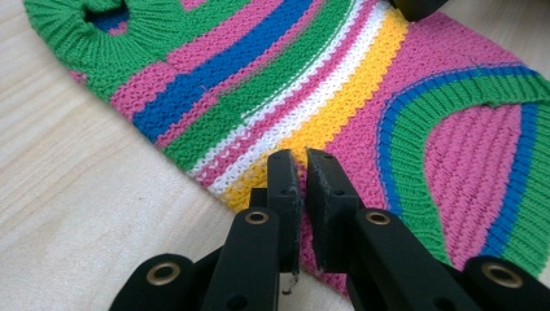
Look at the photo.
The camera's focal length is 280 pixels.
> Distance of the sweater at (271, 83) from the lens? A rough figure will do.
13 cm
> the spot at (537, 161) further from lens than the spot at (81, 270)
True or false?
True
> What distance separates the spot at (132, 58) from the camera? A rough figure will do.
13 cm
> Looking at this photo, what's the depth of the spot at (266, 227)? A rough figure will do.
7 cm
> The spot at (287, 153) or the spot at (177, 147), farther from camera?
The spot at (177, 147)
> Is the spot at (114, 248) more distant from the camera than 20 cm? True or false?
False
